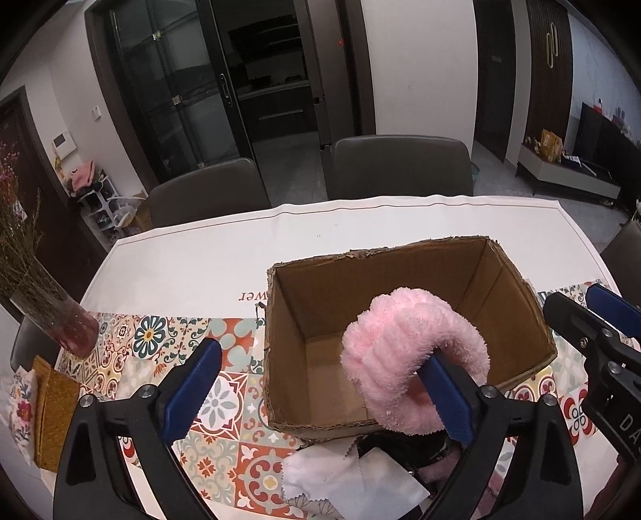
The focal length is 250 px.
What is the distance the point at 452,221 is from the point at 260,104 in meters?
3.163

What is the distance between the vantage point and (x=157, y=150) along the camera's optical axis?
1.293 meters

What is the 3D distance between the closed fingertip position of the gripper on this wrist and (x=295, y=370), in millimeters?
127

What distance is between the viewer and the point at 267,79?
99.34 inches

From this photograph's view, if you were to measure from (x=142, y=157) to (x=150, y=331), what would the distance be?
60.60 inches

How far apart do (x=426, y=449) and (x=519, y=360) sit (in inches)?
5.00

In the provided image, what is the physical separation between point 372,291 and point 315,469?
21.0 centimetres

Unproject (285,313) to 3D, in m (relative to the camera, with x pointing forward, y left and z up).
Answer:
(0.243, 0.033, -0.042)

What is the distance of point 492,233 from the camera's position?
16.51 inches

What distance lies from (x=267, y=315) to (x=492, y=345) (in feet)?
0.827

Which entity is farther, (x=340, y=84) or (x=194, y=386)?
(x=340, y=84)

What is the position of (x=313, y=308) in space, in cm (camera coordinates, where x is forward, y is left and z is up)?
(27.7, 0.4, -4.1)

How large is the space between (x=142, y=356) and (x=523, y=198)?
3.139ft

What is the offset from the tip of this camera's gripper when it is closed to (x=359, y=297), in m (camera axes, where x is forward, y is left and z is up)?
(0.138, -0.046, 0.007)

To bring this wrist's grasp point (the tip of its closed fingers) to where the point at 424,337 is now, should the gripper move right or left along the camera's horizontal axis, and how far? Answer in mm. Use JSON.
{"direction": "right", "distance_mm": 44}

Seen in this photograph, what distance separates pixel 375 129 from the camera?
112.5 centimetres

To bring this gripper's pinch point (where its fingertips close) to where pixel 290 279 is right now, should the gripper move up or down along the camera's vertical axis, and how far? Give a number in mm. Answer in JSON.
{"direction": "up", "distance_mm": 27}

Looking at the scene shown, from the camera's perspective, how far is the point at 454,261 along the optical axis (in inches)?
9.28

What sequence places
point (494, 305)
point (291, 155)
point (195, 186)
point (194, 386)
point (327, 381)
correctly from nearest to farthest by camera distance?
1. point (194, 386)
2. point (494, 305)
3. point (327, 381)
4. point (195, 186)
5. point (291, 155)

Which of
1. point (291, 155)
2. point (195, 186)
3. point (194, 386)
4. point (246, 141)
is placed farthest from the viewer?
point (291, 155)

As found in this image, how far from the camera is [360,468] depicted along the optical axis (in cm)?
18.7

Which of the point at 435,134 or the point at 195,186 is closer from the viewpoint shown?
the point at 195,186

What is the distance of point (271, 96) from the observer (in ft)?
8.299

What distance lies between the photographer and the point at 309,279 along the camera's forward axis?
0.243 metres

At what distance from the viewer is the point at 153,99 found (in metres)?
0.995

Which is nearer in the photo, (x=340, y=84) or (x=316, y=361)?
(x=316, y=361)

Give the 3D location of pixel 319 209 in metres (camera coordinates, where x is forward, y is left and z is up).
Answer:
(0.540, -0.003, 0.141)
